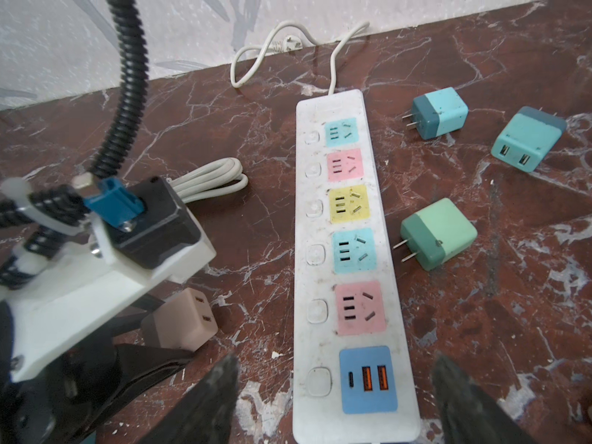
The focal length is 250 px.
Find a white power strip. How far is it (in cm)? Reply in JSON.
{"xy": [355, 403], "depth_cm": 15.8}
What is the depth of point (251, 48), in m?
0.412
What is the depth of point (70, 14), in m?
0.402
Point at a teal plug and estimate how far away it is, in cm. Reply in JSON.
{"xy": [532, 131], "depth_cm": 22.7}
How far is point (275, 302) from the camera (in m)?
0.226
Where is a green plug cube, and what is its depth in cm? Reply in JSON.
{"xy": [439, 232], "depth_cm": 20.0}
